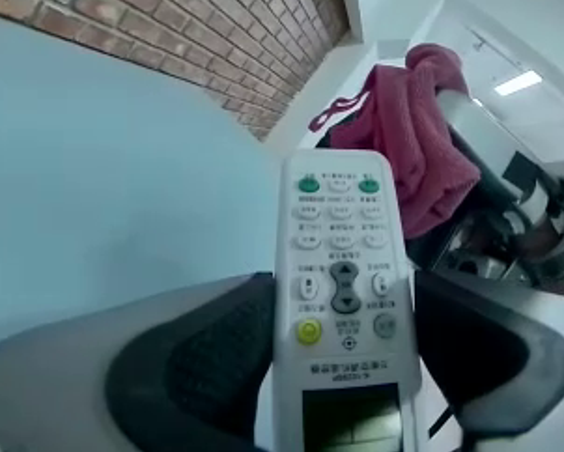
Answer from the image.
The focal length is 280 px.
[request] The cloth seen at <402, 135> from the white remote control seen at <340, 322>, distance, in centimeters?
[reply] Approximately 7.9 cm
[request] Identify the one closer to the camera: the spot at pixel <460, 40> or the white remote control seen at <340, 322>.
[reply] The white remote control seen at <340, 322>
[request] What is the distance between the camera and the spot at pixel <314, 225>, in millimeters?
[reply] Approximately 99 mm
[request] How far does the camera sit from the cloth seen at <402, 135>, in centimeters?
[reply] Approximately 11.0 cm
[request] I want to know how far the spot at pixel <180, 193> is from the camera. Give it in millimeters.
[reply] Approximately 377 mm
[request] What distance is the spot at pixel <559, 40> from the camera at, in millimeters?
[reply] Approximately 1027 mm
